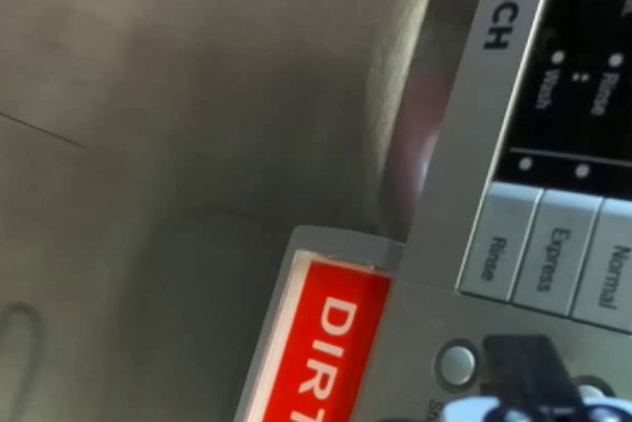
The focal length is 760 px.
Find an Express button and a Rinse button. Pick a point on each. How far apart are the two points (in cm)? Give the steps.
Express button: pixel (559, 252), depth: about 18.5 cm
Rinse button: pixel (500, 241), depth: about 19.4 cm
Difference across the image: about 1.3 cm
Depth difference = 19.4 - 18.5 = 0.9 cm
Straight-line distance = sqrt(difference across the image^2 + depth difference^2) = sqrt(1.3^2 + 0.9^2) = 1.6 cm
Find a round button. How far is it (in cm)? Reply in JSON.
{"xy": [457, 365], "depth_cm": 19.4}
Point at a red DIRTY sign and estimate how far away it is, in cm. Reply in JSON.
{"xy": [327, 357], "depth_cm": 23.1}
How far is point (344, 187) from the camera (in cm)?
24.8
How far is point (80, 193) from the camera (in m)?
0.36
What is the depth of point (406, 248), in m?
0.21
